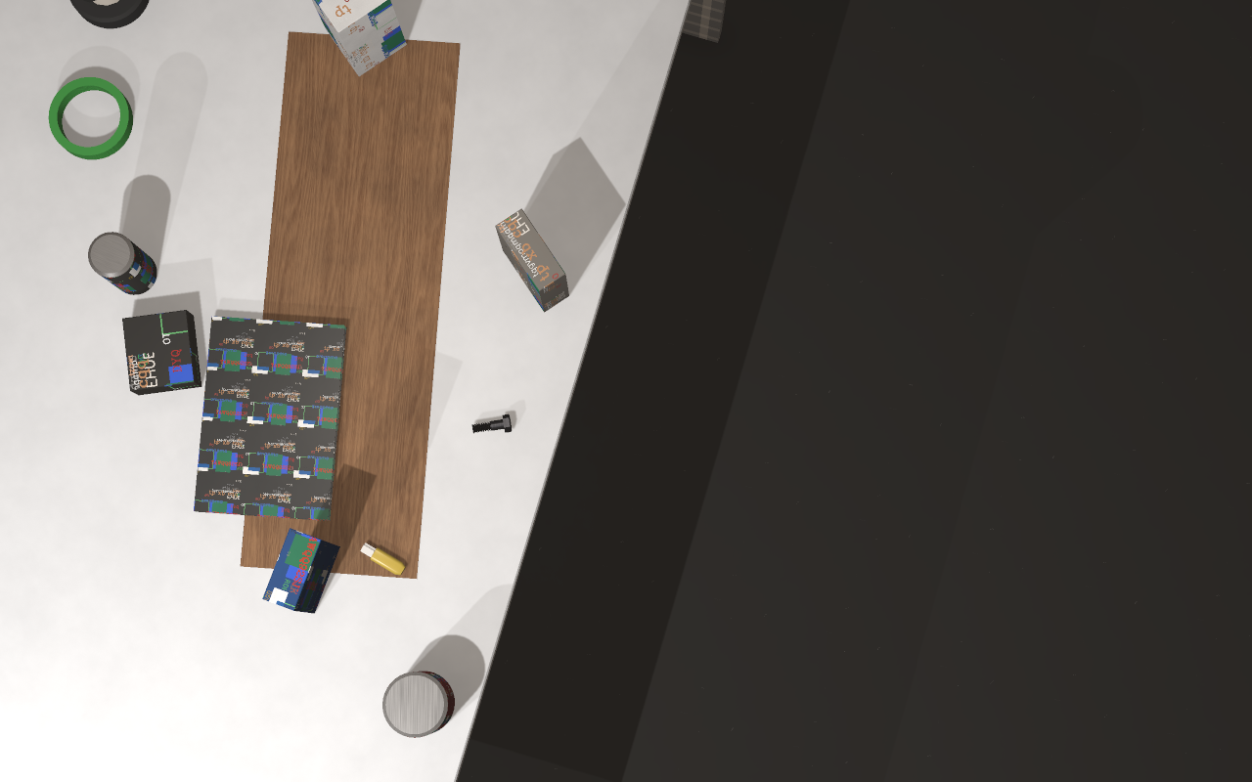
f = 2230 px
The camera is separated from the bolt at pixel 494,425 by 2.65 meters.
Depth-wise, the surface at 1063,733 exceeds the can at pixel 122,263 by 0.99 meters.
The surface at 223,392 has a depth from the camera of 2.65 meters.
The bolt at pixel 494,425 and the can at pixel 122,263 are 0.47 meters apart.
